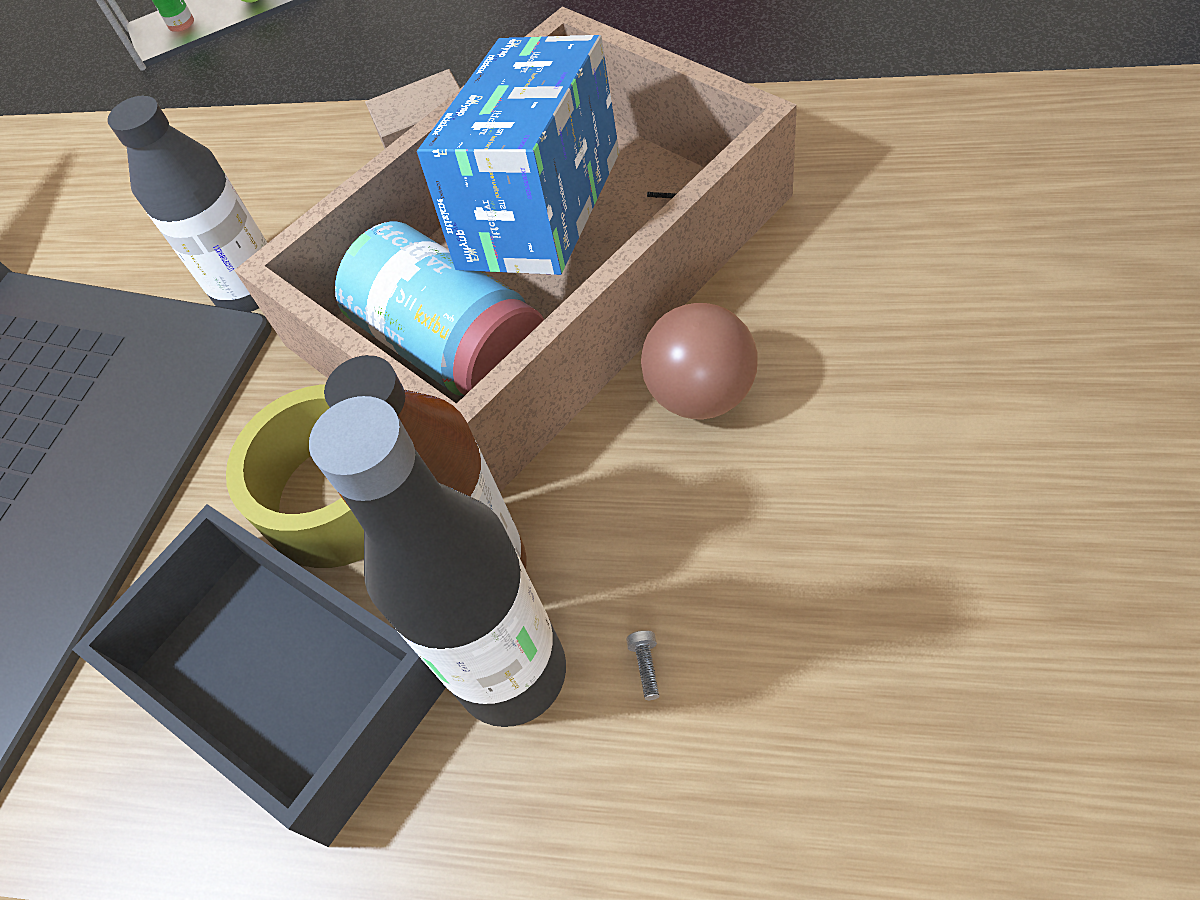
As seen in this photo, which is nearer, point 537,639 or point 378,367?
point 378,367

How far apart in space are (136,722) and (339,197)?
0.331 m

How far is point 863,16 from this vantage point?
2.034 m

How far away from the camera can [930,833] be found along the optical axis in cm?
43.1

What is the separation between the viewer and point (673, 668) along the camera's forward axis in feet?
1.600

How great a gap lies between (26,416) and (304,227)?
22.9cm

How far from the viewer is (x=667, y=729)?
0.472 meters

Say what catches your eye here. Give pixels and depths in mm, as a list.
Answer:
- jar (430,306): 545 mm
- ball (699,361): 513 mm

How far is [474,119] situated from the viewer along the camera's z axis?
514 millimetres

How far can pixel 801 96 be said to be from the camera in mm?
701

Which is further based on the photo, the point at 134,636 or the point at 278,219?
the point at 278,219

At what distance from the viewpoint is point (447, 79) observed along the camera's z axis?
26.79 inches

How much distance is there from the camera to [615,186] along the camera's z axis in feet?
2.212

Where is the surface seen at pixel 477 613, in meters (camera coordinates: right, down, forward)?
(-0.048, 0.064, 0.371)

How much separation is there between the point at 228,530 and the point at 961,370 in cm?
42.6

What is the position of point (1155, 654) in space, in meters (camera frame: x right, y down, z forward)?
(0.268, 0.099, 0.458)

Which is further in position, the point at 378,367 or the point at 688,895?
the point at 688,895

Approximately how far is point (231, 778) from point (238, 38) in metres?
2.318
